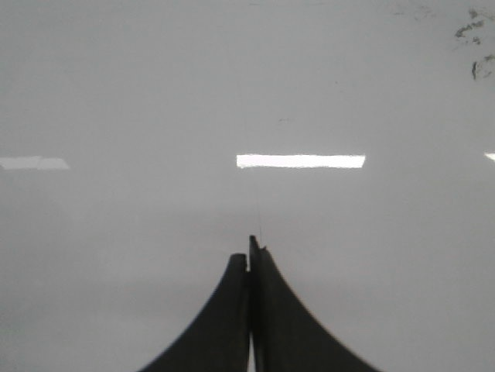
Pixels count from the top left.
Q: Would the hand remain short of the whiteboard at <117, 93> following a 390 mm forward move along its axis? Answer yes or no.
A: no
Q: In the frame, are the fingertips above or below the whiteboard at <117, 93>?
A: The fingertips appear below the whiteboard at <117, 93> in the frame.
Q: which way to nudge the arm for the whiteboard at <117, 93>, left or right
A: The whiteboard at <117, 93>? left.
